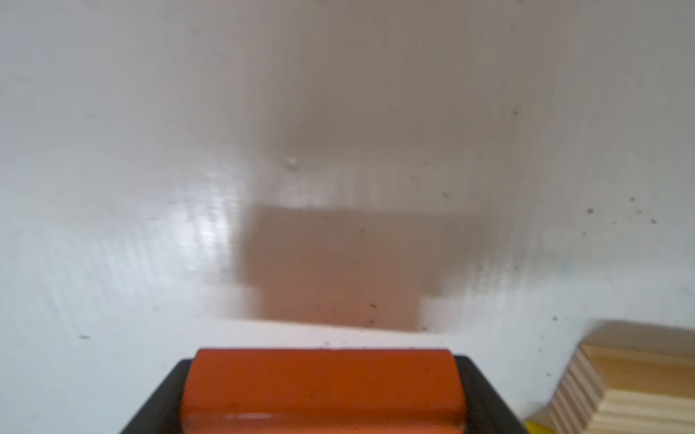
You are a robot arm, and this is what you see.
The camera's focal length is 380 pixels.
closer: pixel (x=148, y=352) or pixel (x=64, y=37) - Pixel (x=64, y=37).
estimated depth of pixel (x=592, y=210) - 10cm.
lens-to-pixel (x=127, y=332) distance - 12cm.
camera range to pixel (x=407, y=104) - 9cm.
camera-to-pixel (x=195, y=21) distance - 8cm.
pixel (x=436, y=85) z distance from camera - 9cm.
